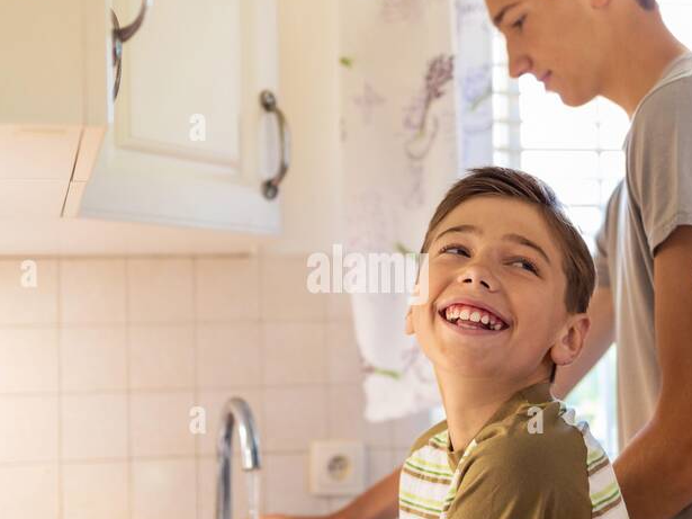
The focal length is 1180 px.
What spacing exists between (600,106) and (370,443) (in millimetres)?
582

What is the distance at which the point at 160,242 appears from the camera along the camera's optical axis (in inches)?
54.9

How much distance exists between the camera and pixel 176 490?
1515 mm

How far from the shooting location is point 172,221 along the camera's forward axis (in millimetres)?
1223

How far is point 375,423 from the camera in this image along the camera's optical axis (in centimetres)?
156

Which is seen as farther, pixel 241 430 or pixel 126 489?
pixel 126 489

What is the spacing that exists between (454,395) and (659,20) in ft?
1.42

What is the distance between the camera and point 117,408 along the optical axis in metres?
1.51

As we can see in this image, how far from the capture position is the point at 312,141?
161 cm

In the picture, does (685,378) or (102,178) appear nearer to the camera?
(685,378)

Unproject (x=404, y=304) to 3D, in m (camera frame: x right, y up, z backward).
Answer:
(0.07, -0.06, -1.49)

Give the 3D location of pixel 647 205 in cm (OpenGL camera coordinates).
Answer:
(24, 4, -92)

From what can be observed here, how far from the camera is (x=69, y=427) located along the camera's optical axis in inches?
59.1

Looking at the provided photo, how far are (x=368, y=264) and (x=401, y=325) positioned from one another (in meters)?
0.09

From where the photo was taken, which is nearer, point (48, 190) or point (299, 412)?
point (48, 190)

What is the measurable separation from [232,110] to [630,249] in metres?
0.52

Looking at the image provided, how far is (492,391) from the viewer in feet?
2.75

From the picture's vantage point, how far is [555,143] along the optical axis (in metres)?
1.69

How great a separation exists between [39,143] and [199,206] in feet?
1.68

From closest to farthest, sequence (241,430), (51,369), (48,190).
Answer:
(48,190) < (241,430) < (51,369)

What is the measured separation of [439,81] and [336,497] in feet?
1.82

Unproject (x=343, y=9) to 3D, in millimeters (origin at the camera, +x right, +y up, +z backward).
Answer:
(-3, 327, -1576)

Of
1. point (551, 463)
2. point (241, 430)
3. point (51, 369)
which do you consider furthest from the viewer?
point (51, 369)
